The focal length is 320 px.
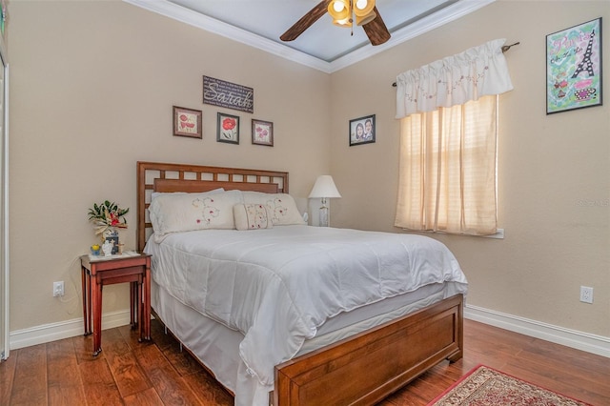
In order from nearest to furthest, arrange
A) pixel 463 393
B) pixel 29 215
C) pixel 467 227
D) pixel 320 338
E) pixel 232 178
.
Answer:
1. pixel 320 338
2. pixel 463 393
3. pixel 29 215
4. pixel 467 227
5. pixel 232 178

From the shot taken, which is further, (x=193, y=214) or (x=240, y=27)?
(x=240, y=27)

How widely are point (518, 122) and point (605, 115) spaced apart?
1.75ft

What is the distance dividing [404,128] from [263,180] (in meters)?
1.70

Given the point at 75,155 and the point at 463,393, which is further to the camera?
the point at 75,155

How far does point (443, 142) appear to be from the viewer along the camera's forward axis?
10.3 feet

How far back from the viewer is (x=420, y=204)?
332cm

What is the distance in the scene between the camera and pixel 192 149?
10.7ft

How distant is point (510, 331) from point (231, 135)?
322 cm

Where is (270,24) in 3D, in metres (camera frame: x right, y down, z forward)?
(-0.37, -1.89, 3.40)

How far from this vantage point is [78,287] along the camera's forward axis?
260 cm

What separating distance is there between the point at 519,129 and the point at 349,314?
2.25 m

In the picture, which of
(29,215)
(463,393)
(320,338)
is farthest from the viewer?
(29,215)

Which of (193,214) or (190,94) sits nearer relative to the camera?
(193,214)

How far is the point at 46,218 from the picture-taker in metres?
2.48

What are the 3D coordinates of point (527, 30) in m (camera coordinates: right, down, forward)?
(1.80, -1.40, 2.60)

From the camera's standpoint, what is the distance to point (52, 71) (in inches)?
98.4

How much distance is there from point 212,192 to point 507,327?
9.34ft

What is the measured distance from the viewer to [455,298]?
2.11m

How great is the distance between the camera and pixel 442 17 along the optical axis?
3.13 m

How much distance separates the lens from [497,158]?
2805 millimetres

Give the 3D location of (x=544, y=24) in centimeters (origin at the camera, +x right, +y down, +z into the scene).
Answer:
(187, -140, 251)

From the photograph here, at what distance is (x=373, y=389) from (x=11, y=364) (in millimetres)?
2299
